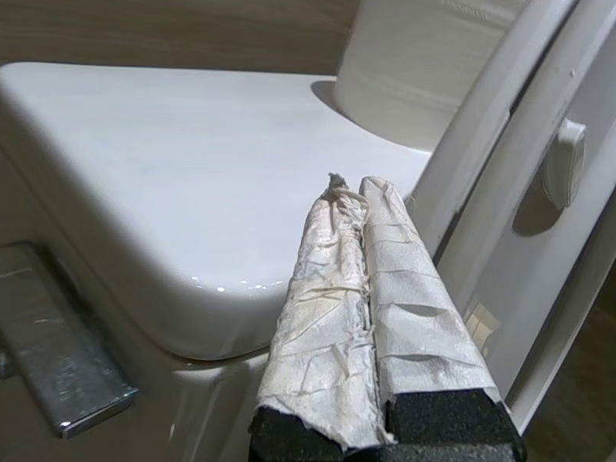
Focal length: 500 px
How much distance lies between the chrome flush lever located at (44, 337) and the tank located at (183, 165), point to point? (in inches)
3.0
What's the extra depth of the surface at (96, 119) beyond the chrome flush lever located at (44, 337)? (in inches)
1.7
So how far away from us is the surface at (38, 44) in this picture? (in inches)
12.7
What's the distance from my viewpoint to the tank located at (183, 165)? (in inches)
7.6
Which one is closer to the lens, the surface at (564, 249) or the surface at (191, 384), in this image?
surface at (191, 384)
